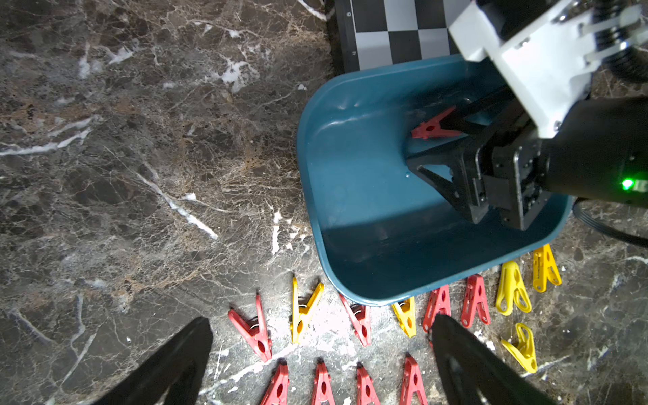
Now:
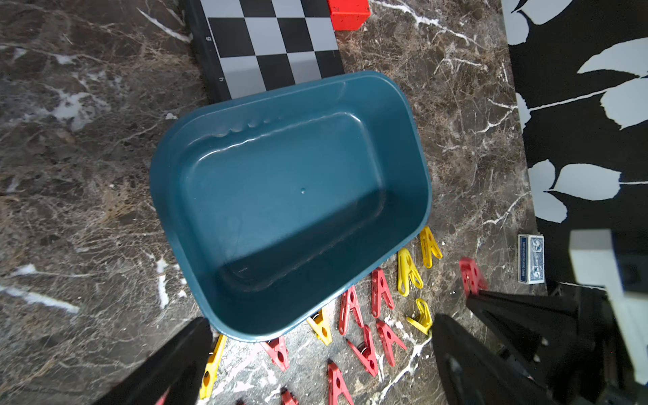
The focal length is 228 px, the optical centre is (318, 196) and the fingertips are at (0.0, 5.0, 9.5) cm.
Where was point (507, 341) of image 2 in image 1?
out of view
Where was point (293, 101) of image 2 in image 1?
[418, 77]
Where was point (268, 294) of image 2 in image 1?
[362, 267]
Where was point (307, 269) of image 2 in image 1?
[401, 255]
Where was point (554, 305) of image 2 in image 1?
out of view
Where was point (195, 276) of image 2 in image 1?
[319, 228]
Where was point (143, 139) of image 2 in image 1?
[279, 105]
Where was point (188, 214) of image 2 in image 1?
[305, 177]
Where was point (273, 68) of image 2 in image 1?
[403, 44]
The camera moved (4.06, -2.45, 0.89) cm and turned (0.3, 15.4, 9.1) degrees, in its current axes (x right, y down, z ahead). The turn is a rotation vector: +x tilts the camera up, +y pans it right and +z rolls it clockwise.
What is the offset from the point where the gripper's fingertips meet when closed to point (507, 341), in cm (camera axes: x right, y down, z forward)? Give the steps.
Match in image 1: out of view, so can't triangulate
Depth by eye ≈ 22.2 cm
Right of the camera ≈ 18.6 cm
Down from the camera ≈ 13.2 cm
Offset = (right, down, depth) - fingertips = (18.6, 13.2, 22.2) - (0.0, 5.0, 9.5) = (18.6, 8.2, 12.7) cm
Between the fingers? no
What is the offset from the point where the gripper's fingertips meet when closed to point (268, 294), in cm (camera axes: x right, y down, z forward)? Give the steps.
Match in image 1: (362, 267)
Lens distortion: small
With the camera's turn undone = (362, 267) rotated by (-0.3, -15.4, -9.1) degrees = (311, 264)
Disparity in x = 311 - 268 = 43 px
Pixels from centre = 311 - 318 = -7 px
Depth = (focal length × move right - pixels from centre × move ahead) / disparity = (228 × 4.06 - (-7) × 0.89) / 43 = (925.68 - (-6.23)) / 43 = 931.91 / 43 = 21.7 cm
Right of the camera ≈ -4.7 cm
Down from the camera ≈ 8.7 cm
Offset = (right, down, depth) - fingertips = (-4.7, 8.7, 21.7) - (0.0, 5.0, 9.5) = (-4.7, 3.7, 12.2) cm
Between the fingers? no
